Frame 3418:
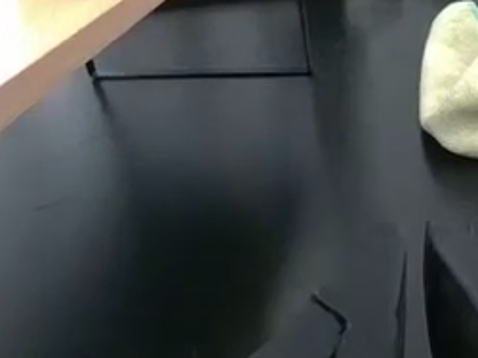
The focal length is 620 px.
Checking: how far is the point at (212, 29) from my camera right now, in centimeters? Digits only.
63.3
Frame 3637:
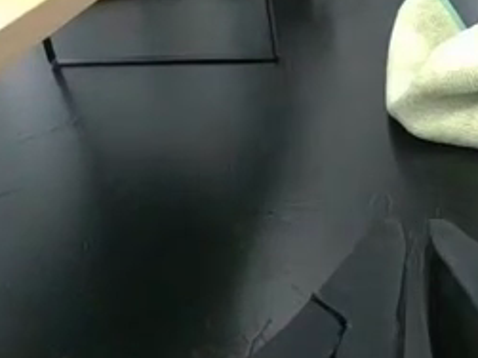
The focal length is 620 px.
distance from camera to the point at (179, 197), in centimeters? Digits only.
37.4
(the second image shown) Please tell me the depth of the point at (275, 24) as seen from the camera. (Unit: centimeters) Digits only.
56.6
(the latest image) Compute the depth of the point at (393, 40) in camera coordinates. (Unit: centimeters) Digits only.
45.2
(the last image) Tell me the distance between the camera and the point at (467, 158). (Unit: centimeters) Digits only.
35.1
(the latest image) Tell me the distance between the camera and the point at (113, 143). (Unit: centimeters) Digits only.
43.8
